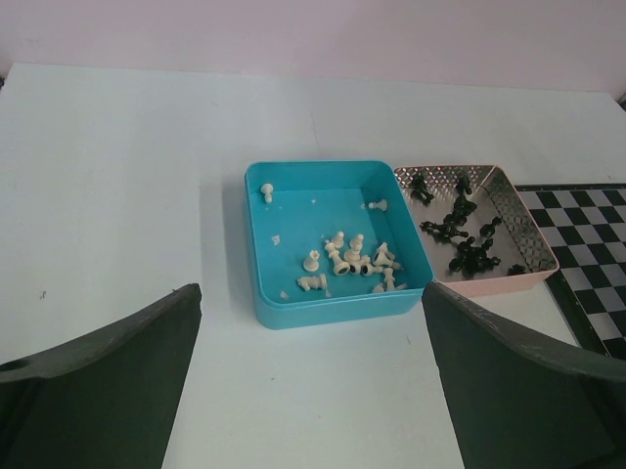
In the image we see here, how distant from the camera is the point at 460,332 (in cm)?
10.9

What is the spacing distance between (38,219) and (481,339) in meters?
0.483

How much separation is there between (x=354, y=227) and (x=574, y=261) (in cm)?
29.8

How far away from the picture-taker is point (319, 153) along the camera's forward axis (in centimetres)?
55.3

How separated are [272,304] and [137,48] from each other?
18.07 inches

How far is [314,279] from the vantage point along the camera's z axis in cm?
42.7

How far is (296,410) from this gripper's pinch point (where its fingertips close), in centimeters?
25.6

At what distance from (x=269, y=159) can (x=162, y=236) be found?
181mm

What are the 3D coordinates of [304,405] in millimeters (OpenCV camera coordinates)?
(-11, 159, 363)

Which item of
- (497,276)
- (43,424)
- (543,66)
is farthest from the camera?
(543,66)

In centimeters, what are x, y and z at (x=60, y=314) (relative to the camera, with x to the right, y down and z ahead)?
(-25.2, 7.5, 37.2)

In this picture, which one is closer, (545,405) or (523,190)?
(545,405)

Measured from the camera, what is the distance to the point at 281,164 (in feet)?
1.515

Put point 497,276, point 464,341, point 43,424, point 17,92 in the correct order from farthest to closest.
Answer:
point 17,92 > point 497,276 > point 464,341 > point 43,424

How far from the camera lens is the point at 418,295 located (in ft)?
1.294

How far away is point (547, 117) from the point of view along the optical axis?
0.708 meters

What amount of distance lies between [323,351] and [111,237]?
265 millimetres

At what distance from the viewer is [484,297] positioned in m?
0.466

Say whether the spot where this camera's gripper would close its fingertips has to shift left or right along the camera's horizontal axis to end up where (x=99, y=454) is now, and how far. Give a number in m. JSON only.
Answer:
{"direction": "left", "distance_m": 0.044}

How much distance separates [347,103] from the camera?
2.064 feet

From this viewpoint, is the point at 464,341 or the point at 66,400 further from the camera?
the point at 464,341

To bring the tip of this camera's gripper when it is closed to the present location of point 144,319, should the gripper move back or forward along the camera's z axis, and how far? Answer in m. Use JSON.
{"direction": "back", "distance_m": 0.047}

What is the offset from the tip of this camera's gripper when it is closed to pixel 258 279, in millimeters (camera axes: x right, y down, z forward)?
(-53, 23, 217)

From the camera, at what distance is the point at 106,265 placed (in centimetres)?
40.7

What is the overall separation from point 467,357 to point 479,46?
2.300 feet

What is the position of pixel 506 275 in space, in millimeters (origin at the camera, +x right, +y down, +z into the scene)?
(242, 48, 486)

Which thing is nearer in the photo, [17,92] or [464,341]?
[464,341]
